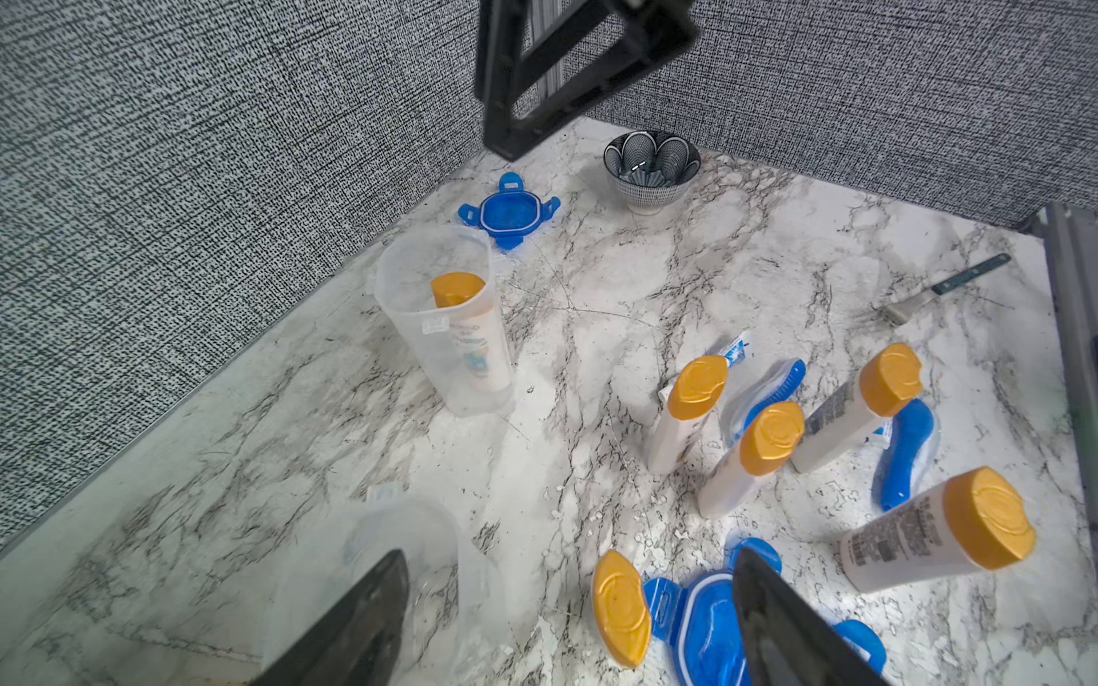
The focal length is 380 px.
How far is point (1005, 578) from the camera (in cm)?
26.2
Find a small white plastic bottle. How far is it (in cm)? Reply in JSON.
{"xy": [962, 530], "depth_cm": 18.2}
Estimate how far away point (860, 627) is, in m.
0.238
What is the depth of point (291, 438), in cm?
32.4
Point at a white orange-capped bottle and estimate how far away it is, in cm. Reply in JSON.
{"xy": [695, 394], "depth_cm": 21.4}
